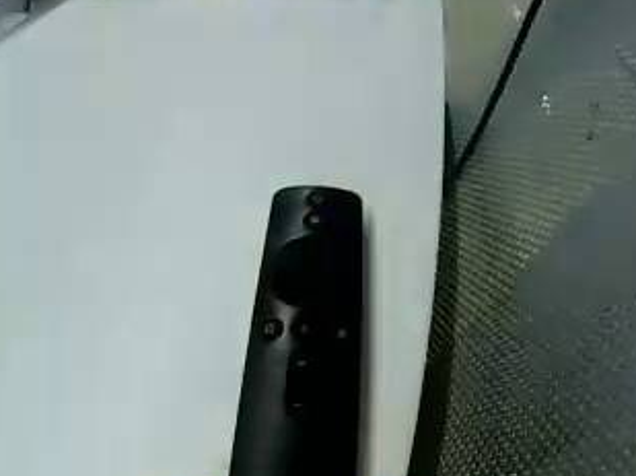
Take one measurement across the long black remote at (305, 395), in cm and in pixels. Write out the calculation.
Physical size ≈ 3.6 cm
Edge pixels: (242, 390), (358, 400)
Apparent size = sqrt((358 - 242)^2 + (400 - 390)^2) = 116 px
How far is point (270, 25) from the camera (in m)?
0.301
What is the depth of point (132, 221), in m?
0.185
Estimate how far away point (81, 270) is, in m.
0.170
